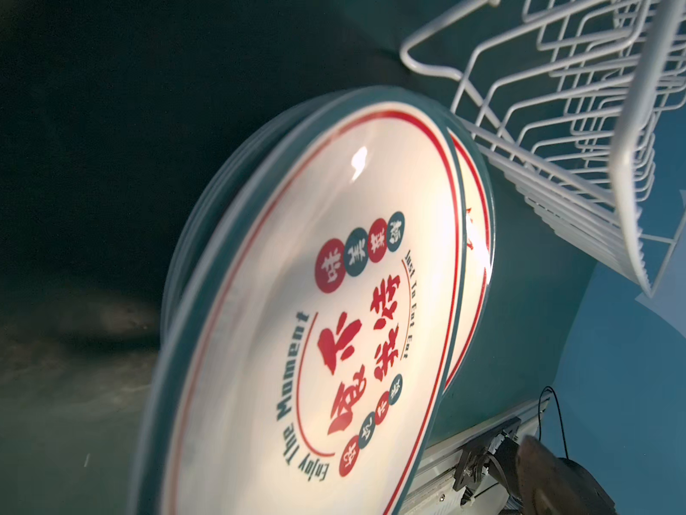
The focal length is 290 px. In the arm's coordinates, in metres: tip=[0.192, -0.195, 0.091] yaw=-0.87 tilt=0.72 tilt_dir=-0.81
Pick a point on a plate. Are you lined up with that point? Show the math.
Plate: at (306, 352)
Spot straight below the gripper: (303, 367)
Gap right in the image ≈ 0.002 m
Gap up in the image ≈ 0.004 m
Image right, in the arm's axes = (cos(yaw), sin(yaw)) = (cos(-0.87), sin(-0.87)) = (0.645, -0.764)
Image up, in the arm's axes = (-sin(yaw), cos(yaw)) = (0.764, 0.645)
Move = gap right * image right + gap up * image up = 0.002 * (0.645, -0.764) + 0.004 * (0.764, 0.645) = (0.004, 0.001) m
New position = tip + move = (0.192, -0.195) + (0.004, 0.001) = (0.196, -0.194) m
Length of the move = sqrt(0.004^2 + 0.001^2) = 0.004 m
Lined up (within 0.02 m)? 0.004 < 0.02, so yes
